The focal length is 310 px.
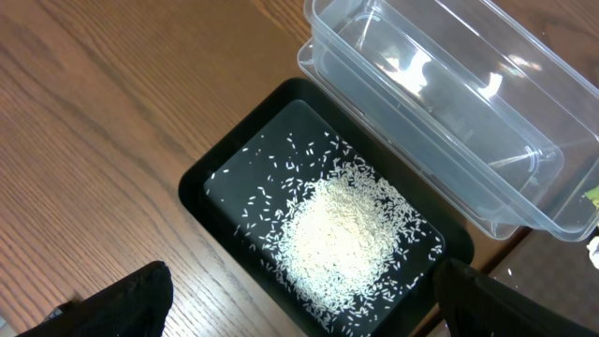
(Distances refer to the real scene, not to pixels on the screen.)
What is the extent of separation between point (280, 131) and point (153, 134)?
0.480 feet

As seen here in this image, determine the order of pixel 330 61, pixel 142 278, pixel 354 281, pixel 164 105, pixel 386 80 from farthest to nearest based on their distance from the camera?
pixel 164 105
pixel 354 281
pixel 330 61
pixel 386 80
pixel 142 278

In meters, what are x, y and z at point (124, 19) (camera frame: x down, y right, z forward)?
(-0.185, -0.219, 0.370)

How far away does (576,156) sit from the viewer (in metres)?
0.33

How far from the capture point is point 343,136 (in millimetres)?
354

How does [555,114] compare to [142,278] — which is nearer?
[142,278]

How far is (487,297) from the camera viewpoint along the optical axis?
0.226 ft

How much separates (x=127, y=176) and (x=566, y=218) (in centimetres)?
43.7

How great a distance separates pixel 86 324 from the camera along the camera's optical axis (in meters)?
0.06

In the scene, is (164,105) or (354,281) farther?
(164,105)

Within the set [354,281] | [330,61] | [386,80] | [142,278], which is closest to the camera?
[142,278]

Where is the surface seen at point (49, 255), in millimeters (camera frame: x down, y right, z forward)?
(92, -272, 323)

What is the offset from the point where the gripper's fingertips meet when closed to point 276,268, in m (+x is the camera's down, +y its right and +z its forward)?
(0.074, -0.027, 0.234)

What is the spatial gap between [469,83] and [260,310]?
35.8cm

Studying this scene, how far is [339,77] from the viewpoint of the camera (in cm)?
32.3

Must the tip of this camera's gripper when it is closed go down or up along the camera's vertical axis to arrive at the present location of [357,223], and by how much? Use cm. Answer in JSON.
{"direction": "down", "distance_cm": 2.7}

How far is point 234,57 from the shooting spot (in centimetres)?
36.8

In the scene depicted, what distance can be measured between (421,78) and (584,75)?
218 mm

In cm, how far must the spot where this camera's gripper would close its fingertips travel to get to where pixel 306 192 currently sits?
24.9

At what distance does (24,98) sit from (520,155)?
23.21 inches

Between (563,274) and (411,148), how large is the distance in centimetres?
23.0

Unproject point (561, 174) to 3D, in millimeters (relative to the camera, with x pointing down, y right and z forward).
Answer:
(6, 297, 345)

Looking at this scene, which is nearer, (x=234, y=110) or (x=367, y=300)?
(x=367, y=300)

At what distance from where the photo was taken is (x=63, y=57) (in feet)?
1.18

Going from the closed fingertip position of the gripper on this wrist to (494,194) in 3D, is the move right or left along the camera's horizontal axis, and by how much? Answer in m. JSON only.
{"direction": "right", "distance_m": 0.178}

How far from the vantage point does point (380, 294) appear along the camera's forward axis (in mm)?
330

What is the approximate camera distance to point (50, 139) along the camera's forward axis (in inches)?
13.53
